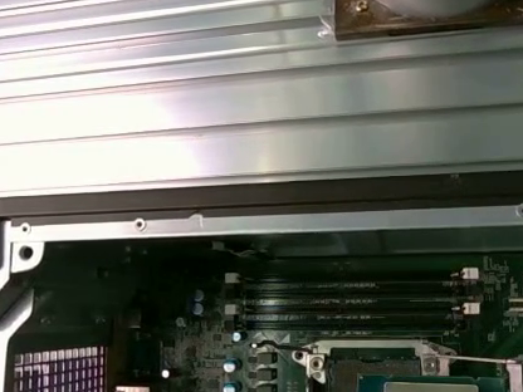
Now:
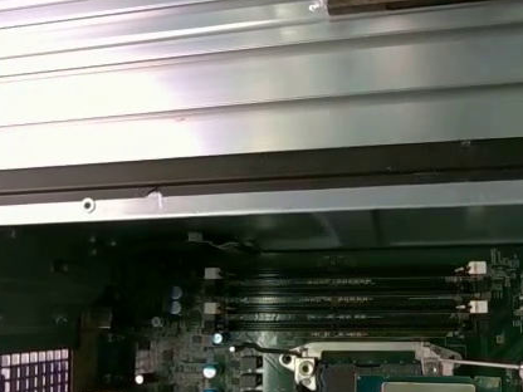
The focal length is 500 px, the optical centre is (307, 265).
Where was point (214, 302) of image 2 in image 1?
[233, 303]
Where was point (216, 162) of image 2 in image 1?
[248, 190]
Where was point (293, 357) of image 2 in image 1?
[305, 353]
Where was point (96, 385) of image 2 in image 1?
[126, 379]
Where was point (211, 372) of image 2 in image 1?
[231, 367]
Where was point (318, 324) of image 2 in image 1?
[327, 324]
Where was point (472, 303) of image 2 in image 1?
[465, 305]
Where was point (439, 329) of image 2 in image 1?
[436, 329]
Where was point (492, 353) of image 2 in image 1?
[484, 350]
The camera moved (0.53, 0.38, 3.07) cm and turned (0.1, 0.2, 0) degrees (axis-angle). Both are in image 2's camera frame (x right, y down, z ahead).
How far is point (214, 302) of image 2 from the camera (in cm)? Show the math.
Match in image 1: (233, 303)
Lens distortion: small
With the camera's turn undone = (233, 303) rotated by (-0.1, -0.2, 0) degrees = (231, 304)
Parallax in x = 231 − 214 = 17 px
Pixels from centre = 231 − 307 = -76 px
Depth = (focal length × move right − pixels from centre × move ahead) ÷ parallax = (500 × 0.53 − (-76) × 3.07) ÷ 17 = (265 − (-233.32)) ÷ 17 = 498.32 ÷ 17 = 29.3 cm
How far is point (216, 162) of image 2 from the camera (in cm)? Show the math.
Match in image 1: (248, 190)
Lens distortion: small
With the camera's turn undone = (248, 190) rotated by (-0.1, -0.2, 0) degrees = (246, 191)
Parallax in x = 246 − 216 = 30 px
Pixels from centre = 246 − 307 = -61 px
Depth = (focal length × move right − pixels from centre × move ahead) ÷ parallax = (500 × 0.53 − (-61) × 3.07) ÷ 30 = (265 − (-187.27)) ÷ 30 = 452.27 ÷ 30 = 15.1 cm
